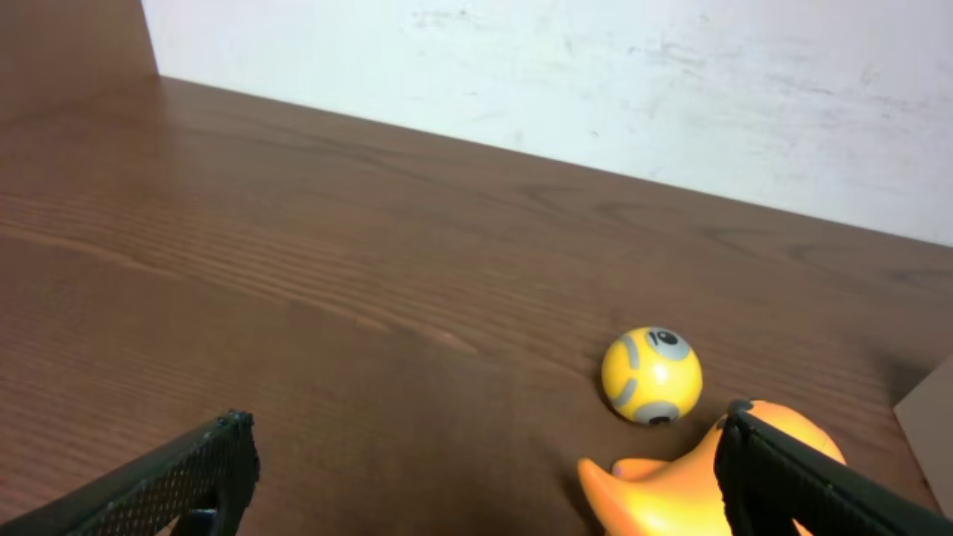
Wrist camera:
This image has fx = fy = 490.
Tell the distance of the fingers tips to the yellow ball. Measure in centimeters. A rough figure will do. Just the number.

20

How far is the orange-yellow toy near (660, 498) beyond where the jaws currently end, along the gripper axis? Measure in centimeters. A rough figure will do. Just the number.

7

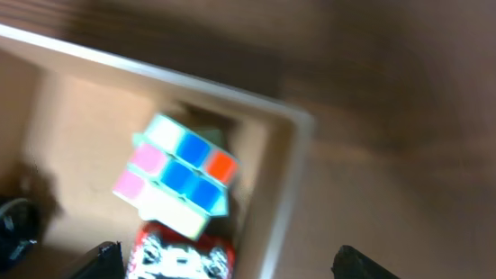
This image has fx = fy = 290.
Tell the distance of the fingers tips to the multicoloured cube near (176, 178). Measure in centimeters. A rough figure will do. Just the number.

9

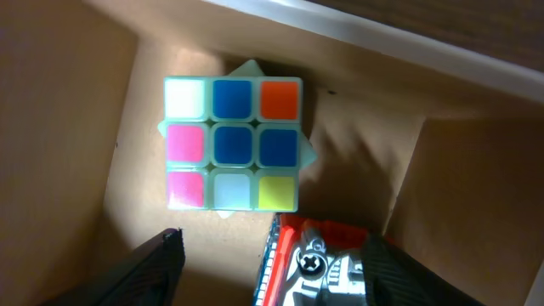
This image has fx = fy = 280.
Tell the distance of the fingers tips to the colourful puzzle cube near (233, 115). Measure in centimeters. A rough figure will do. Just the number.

6

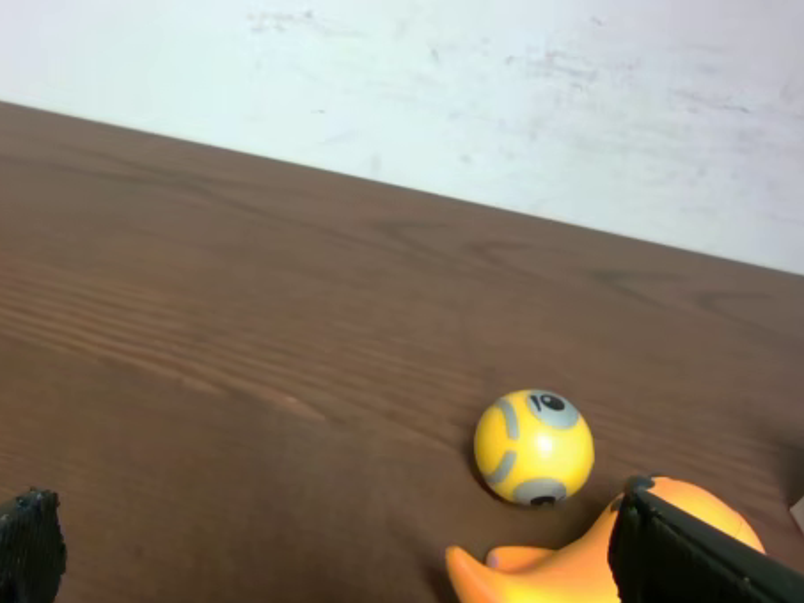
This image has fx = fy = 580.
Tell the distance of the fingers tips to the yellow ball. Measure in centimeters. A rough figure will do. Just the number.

20

